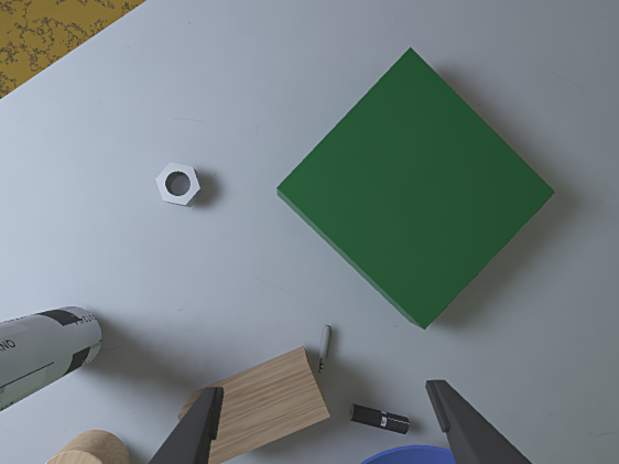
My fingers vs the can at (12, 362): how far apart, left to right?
175 mm to the left
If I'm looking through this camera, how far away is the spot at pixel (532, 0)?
334 mm
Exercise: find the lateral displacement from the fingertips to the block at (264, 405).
33 mm to the left
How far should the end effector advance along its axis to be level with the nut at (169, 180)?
208 mm
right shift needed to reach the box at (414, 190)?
Yes
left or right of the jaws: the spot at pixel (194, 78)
Left
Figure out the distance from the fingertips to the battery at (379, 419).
203 mm
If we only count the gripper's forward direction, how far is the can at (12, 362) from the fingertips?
57 mm
